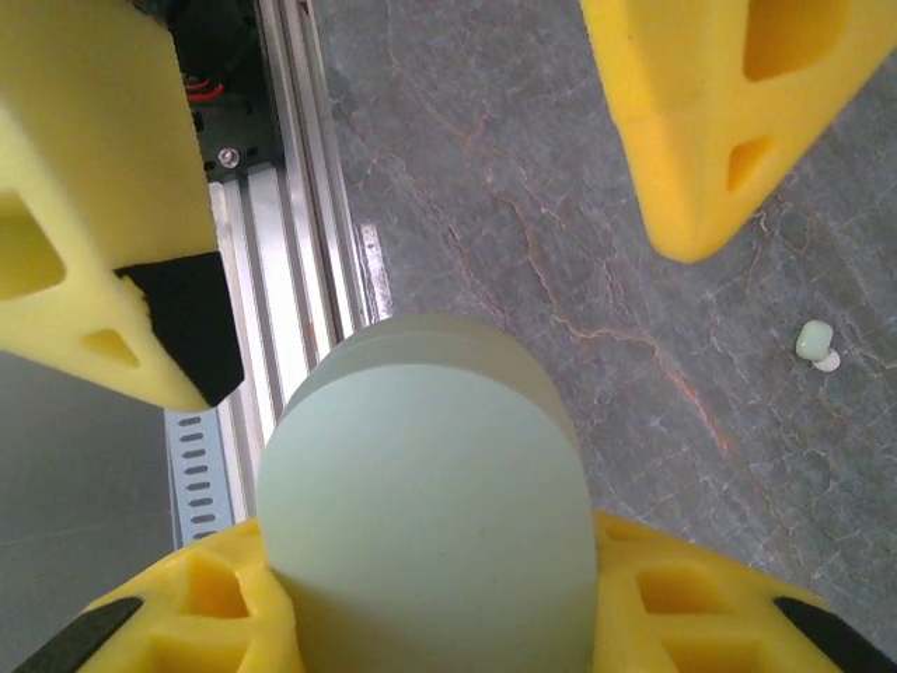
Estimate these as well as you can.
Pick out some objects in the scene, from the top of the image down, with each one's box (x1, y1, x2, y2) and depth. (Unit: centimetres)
- silver aluminum rail: [165, 0, 378, 544]; 37.1 cm
- small pale green object: [796, 320, 834, 362]; 28.7 cm
- small white object: [813, 349, 841, 373]; 28.8 cm
- perforated metal strip: [164, 409, 234, 547]; 36.8 cm

